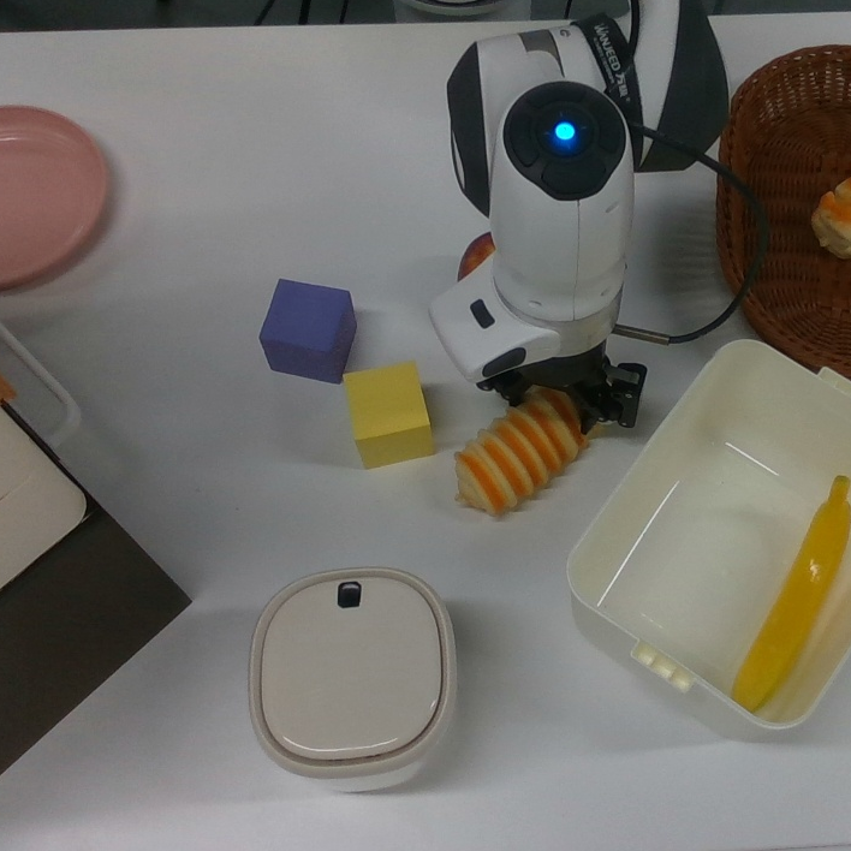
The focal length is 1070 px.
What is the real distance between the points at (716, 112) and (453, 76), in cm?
16.6
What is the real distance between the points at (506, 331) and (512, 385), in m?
0.147
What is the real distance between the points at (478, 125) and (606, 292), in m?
0.129
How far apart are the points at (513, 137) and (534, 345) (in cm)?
15.5
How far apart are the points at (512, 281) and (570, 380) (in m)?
0.119
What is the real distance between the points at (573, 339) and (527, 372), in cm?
7.5
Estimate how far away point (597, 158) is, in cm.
58.3
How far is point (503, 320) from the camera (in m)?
0.698
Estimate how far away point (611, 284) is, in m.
0.678
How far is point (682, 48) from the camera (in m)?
0.655
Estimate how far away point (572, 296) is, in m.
0.665
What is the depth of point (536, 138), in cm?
58.4
